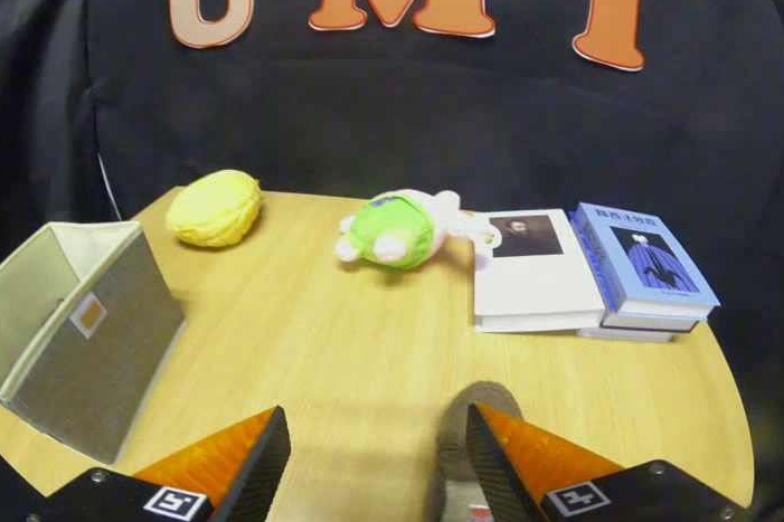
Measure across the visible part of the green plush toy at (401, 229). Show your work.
Real span ~ 18.4 cm
Opposite edges: (335, 247), (463, 213)
Apparent span = sqrt((463 - 335)**2 + (247 - 213)**2) = 132 px
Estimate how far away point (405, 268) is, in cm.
52.7
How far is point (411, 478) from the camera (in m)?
0.283
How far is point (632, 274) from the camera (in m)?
0.373
